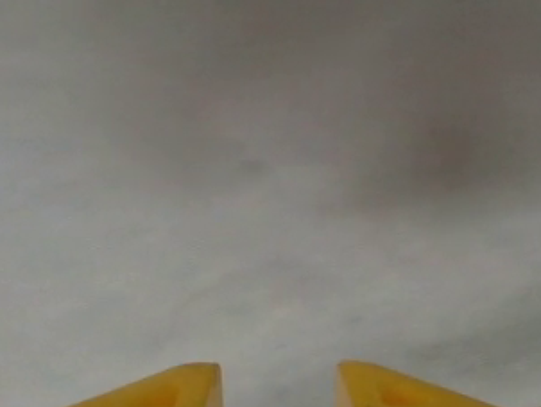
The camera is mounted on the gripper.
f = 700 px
What is the distance between the camera and the spot at (13,232), in cm? Reply in plain English.
Answer: Roughly 13.5 centimeters from the viewpoint.
Estimate, in the real 3D scene, the distance from the spot at (13,232) to the spot at (314,181). Measure in cm. Reply in plain English.
Answer: About 6.0 centimeters.
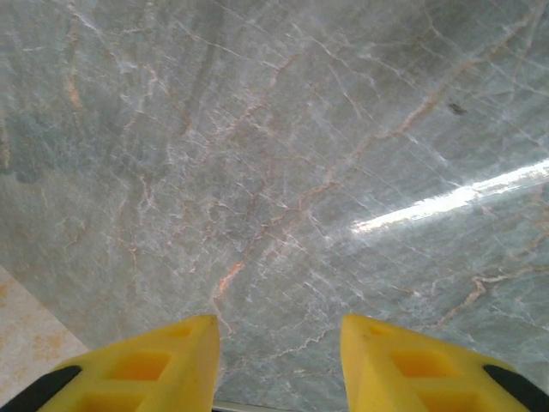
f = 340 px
What is the distance between the camera and the spot at (38,371), in cm? Reply in plain English.
Answer: Roughly 63.1 centimeters from the viewpoint.
Estimate, in the real 3D scene, the distance from the spot at (449,33) to the spot at (38,371). Measure in cm. Reply in plain English.
Answer: About 82.0 centimeters.
